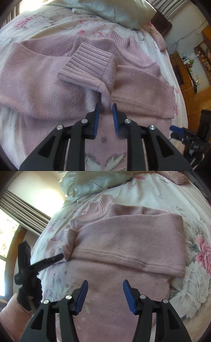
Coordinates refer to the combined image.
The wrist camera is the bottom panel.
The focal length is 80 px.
Compare the pink sweater seen at (131, 244) with the spot at (51, 253): which one is closer to the camera? Format: JSON
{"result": "pink sweater seen at (131, 244)"}
How far off is the spot at (106, 265) from whoever took this picture? In cm, please. Format: JSON
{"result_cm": 19.1}
From the camera, how far is the spot at (48, 291)? In cm, please. Format: JSON
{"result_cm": 27.4}
Out of the spot at (64, 242) and the spot at (148, 271), which one is the farther away? Format: JSON
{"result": "spot at (64, 242)"}
Tell me the distance between the spot at (137, 226) and the pink sweater seen at (131, 244). In cm, please. Format: JSON
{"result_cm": 4.8}
What is the depth value of the spot at (137, 226)? In cm, please. Format: JSON
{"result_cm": 17.0}
What distance separates the spot at (113, 251) from the camera? In cm, please. Format: JSON
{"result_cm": 19.4}
